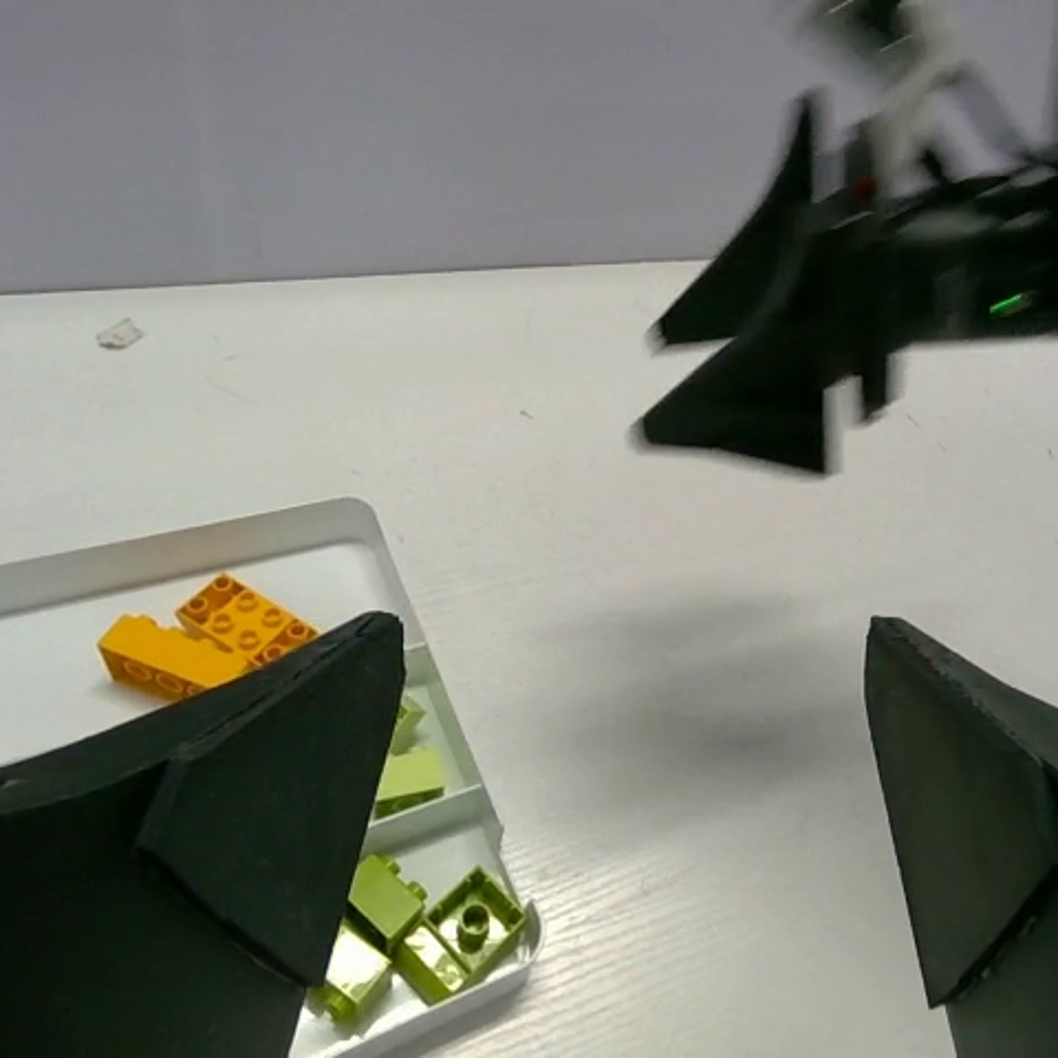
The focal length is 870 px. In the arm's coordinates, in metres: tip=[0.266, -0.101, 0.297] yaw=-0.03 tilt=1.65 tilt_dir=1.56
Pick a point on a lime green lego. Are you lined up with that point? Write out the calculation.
Lime green lego: pixel (384, 904)
Where the gripper would land if it went straight down: (476, 1049)
Offset right in the image ~ -0.047 m
Offset up in the image ~ 0.042 m
Image right, in the arm's axes = (cos(yaw), sin(yaw)) = (cos(-0.03), sin(-0.03)) = (1.000, -0.030)
Image up, in the arm's axes = (-sin(yaw), cos(yaw)) = (0.030, 1.000)
Move = offset right * image right + offset up * image up = -0.047 * (1.000, -0.030) + 0.042 * (0.030, 1.000) = (-0.046, 0.043) m
New position = tip + move = (0.266, -0.101) + (-0.046, 0.043) = (0.220, -0.058) m
Length of the move = sqrt((-0.046)**2 + 0.043**2) = 0.063 m
Lined up (within 0.02 m)? 0.063 >= 0.02, so no
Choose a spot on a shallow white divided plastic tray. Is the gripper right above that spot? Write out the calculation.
Shallow white divided plastic tray: pixel (42, 611)
Where the gripper would land if it went straight down: (476, 1049)
Offset right in the image ~ -0.243 m
Offset up in the image ~ 0.175 m
Image right, in the arm's axes = (cos(yaw), sin(yaw)) = (cos(-0.03), sin(-0.03)) = (1.000, -0.030)
Image up, in the arm's axes = (-sin(yaw), cos(yaw)) = (0.030, 1.000)
Move = offset right * image right + offset up * image up = -0.243 * (1.000, -0.030) + 0.175 * (0.030, 1.000) = (-0.238, 0.182) m
New position = tip + move = (0.266, -0.101) + (-0.238, 0.182) = (0.028, 0.081) m
Length of the move = sqrt((-0.238)**2 + 0.182**2) = 0.300 m
Lined up (within 0.02 m)? 0.300 >= 0.02, so no
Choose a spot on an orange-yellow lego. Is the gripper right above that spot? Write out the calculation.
Orange-yellow lego: pixel (164, 662)
Where the gripper would land if it went straight down: (476, 1049)
Offset right in the image ~ -0.167 m
Offset up in the image ~ 0.138 m
Image right, in the arm's axes = (cos(yaw), sin(yaw)) = (cos(-0.03), sin(-0.03)) = (1.000, -0.030)
Image up, in the arm's axes = (-sin(yaw), cos(yaw)) = (0.030, 1.000)
Move = offset right * image right + offset up * image up = -0.167 * (1.000, -0.030) + 0.138 * (0.030, 1.000) = (-0.163, 0.143) m
New position = tip + move = (0.266, -0.101) + (-0.163, 0.143) = (0.103, 0.042) m
Length of the move = sqrt((-0.163)**2 + 0.143**2) = 0.217 m
Lined up (within 0.02 m)? 0.217 >= 0.02, so no
